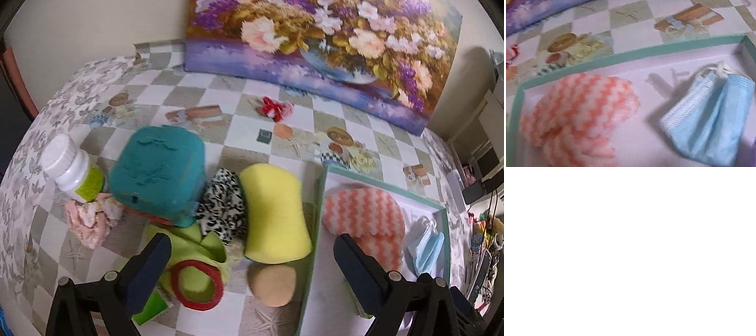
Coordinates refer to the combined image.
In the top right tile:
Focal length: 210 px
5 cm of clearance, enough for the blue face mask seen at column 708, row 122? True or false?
False.

